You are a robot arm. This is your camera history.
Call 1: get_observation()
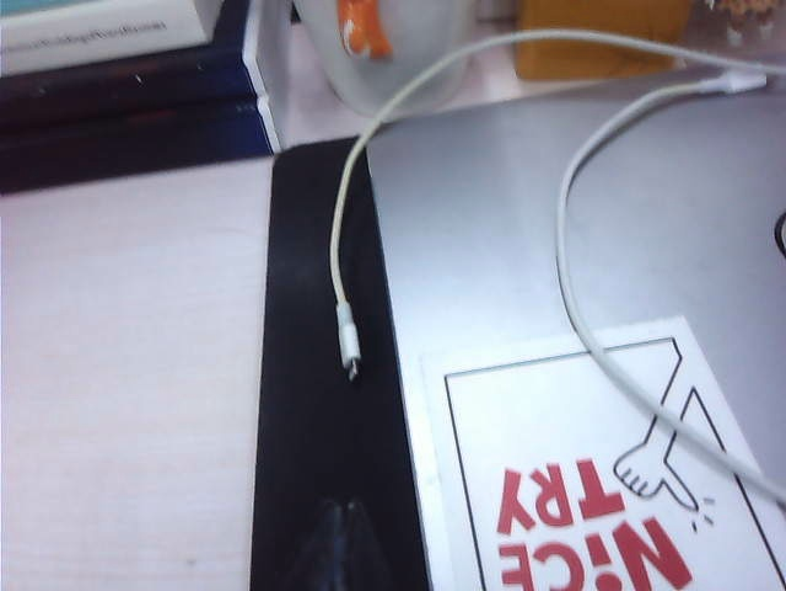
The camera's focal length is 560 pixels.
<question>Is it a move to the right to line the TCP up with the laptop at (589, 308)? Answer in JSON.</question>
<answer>{"answer": true}</answer>
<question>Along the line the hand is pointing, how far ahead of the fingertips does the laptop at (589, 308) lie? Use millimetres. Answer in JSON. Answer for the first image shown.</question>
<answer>{"answer_mm": 105}</answer>
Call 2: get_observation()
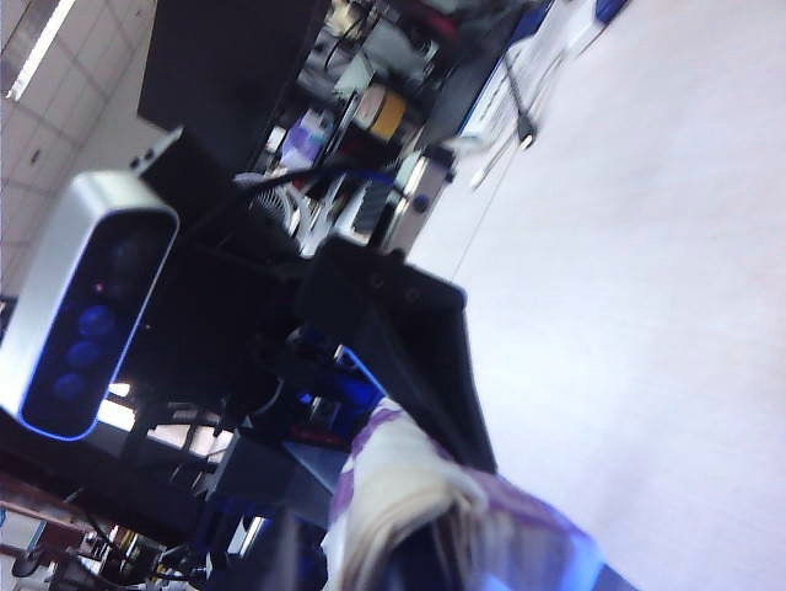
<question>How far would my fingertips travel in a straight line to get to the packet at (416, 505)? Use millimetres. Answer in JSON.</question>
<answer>{"answer_mm": 14}</answer>
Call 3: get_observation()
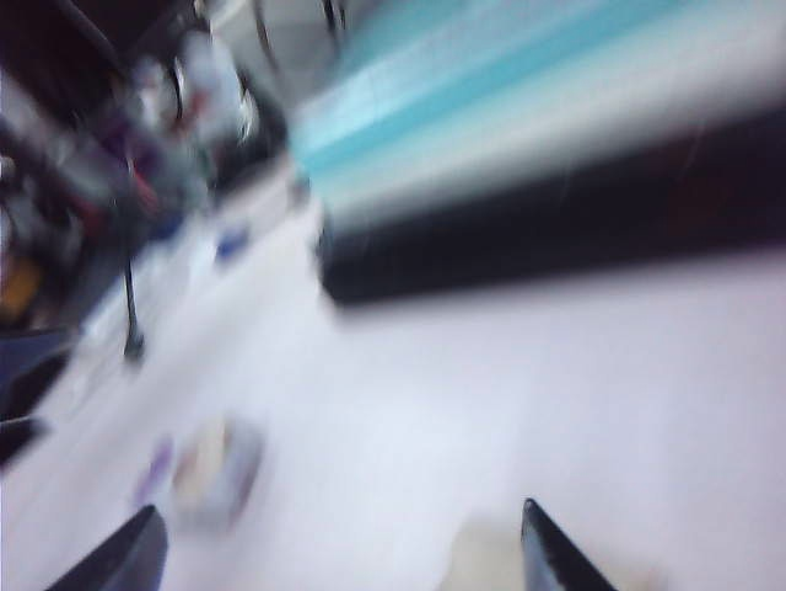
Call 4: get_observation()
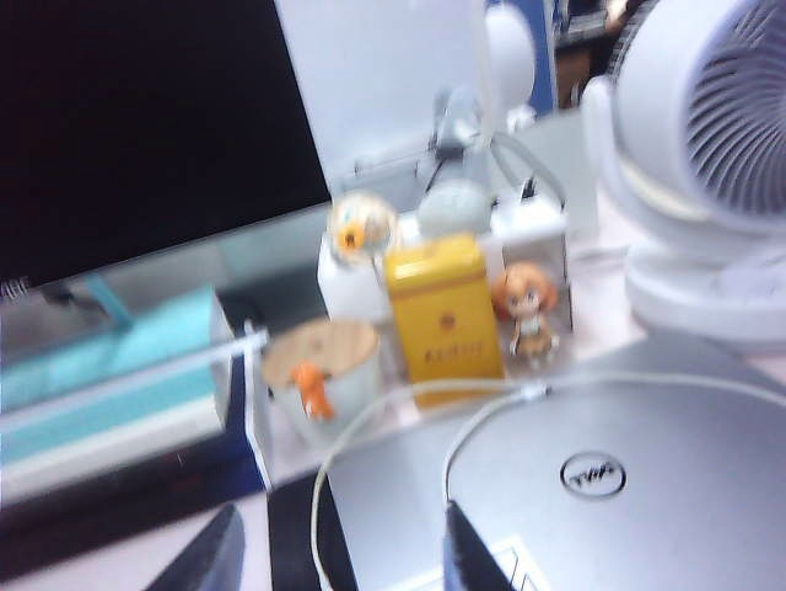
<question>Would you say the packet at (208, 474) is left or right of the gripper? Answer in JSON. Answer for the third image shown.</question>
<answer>{"answer": "left"}</answer>
